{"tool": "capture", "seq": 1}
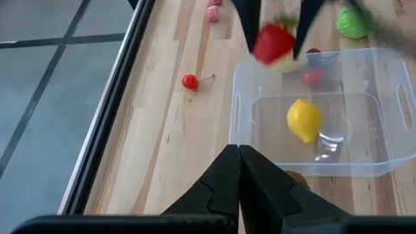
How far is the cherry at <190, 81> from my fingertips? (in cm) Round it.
approximately 35 centimetres

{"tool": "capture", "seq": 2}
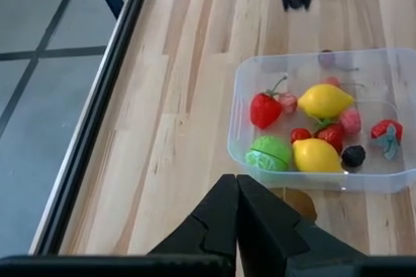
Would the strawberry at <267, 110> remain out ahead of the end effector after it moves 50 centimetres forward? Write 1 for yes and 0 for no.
0

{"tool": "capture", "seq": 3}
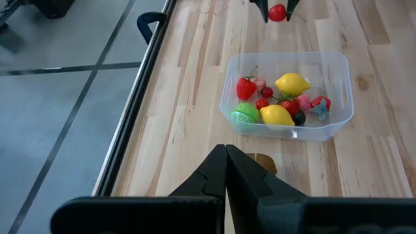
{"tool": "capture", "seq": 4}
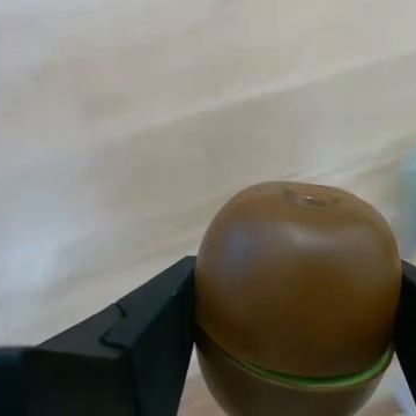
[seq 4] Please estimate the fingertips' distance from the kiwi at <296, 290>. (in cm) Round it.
approximately 3 centimetres

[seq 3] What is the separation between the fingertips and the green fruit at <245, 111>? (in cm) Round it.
approximately 29 centimetres

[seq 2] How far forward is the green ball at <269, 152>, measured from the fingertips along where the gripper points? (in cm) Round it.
approximately 25 centimetres

